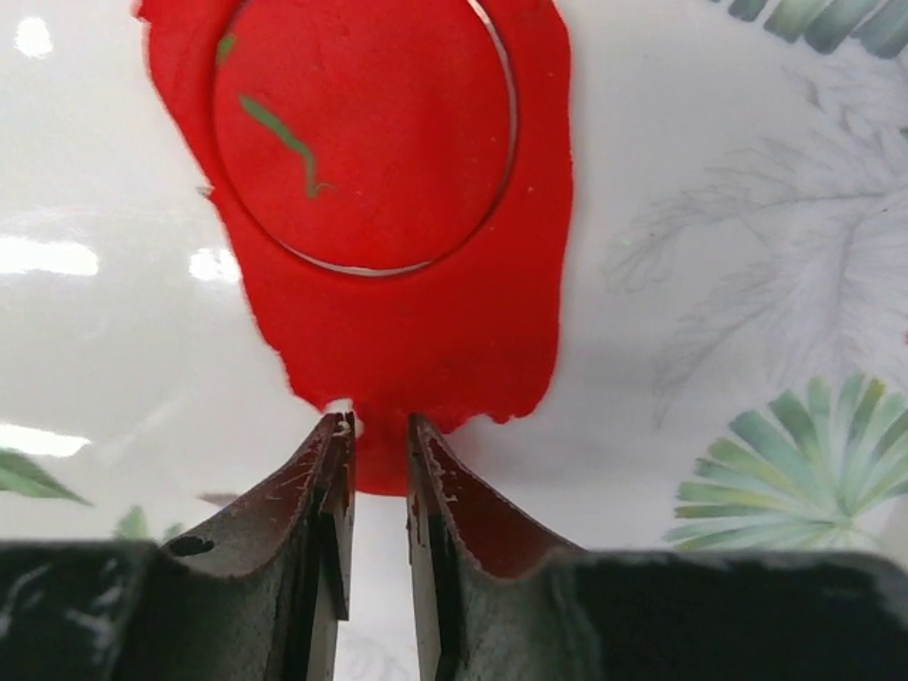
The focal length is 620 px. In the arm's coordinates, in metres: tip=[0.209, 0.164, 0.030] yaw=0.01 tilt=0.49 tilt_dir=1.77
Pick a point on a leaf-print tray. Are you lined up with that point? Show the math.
Leaf-print tray: at (44, 396)
Where the gripper would land: (381, 410)
Error right in the image ≈ -0.098 m
Error up in the image ≈ -0.006 m, ignoring height (the point only appears above the landing spot because of the viewpoint)
Image right, in the arm's axes = (cos(yaw), sin(yaw)) = (cos(0.01), sin(0.01)) = (1.000, 0.010)
Image up, in the arm's axes = (-sin(yaw), cos(yaw)) = (-0.010, 1.000)
Move = error right × image right + error up × image up = -0.098 × (1.000, 0.010) + (-0.006) × (-0.010, 1.000) = (-0.098, -0.007) m
New position = tip + move = (0.209, 0.164) + (-0.098, -0.007) = (0.111, 0.157) m
Length of the move = √((-0.098)² + (-0.007)²) = 0.098 m
Lined up (within 0.02 m)? 0.098 ≥ 0.02, so no
